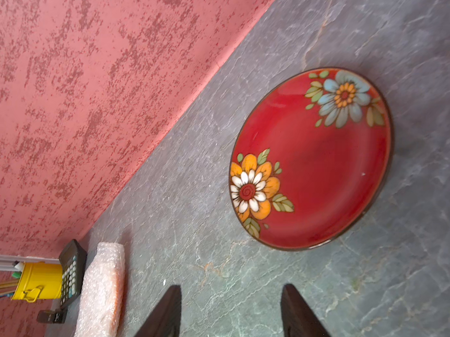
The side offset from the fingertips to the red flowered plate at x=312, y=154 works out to 7.6 centimeters right.
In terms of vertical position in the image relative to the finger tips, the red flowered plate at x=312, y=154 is further up.
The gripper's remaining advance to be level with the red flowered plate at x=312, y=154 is 12.3 centimeters.
